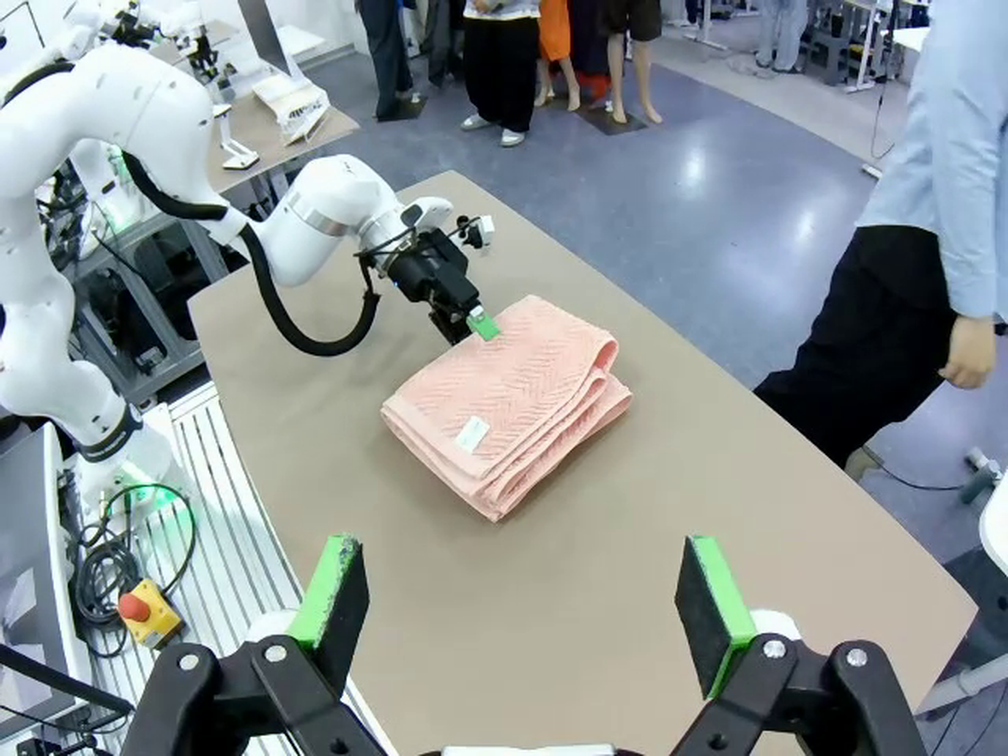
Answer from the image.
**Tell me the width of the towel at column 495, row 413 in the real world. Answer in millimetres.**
approximately 266 mm

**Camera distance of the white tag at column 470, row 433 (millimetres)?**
approximately 621 mm

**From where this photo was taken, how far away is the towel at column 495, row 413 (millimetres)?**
approximately 636 mm

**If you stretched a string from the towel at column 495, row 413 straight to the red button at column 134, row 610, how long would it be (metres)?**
approximately 0.575 m

